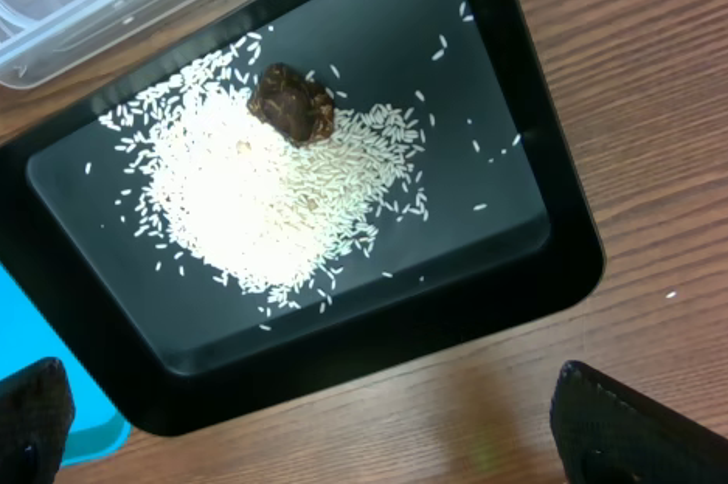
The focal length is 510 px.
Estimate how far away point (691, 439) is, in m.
0.064
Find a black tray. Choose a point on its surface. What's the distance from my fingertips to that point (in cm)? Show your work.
Where the fingertips would meet: pixel (308, 387), depth ≈ 9.5 cm
Black tray: pixel (169, 345), depth ≈ 32.0 cm
Ahead = object depth - fingertip depth = 32.0 - 9.5 = 22.5 cm
Right of the fingertips ≈ -8.8 cm
Down from the fingertips ≈ 5.6 cm
Total distance = √(ahead² + right² + down²) = √(22.5² + (-8.8)² + 5.6²) = 24.8 cm
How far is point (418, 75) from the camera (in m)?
0.240
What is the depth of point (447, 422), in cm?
32.3
